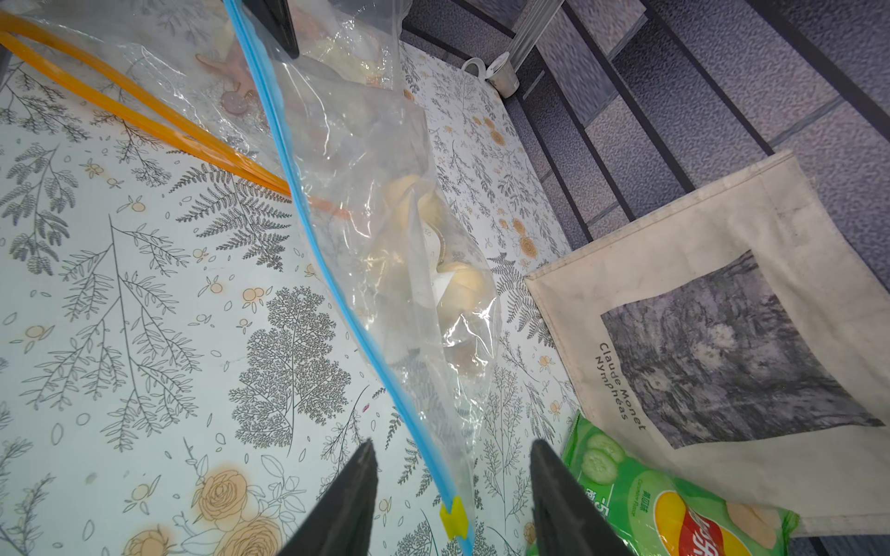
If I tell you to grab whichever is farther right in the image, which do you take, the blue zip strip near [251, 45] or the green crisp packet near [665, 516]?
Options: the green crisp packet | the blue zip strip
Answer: the green crisp packet
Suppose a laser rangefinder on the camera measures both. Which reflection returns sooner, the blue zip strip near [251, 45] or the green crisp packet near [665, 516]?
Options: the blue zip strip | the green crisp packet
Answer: the blue zip strip
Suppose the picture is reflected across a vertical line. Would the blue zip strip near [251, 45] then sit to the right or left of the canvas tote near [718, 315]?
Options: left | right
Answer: right
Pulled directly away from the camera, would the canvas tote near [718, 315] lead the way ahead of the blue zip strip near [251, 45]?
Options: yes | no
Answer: yes
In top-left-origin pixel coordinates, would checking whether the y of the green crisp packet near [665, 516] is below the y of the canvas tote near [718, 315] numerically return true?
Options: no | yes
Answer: no
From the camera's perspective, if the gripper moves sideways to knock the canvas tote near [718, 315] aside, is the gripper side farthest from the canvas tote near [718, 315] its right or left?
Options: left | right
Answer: left
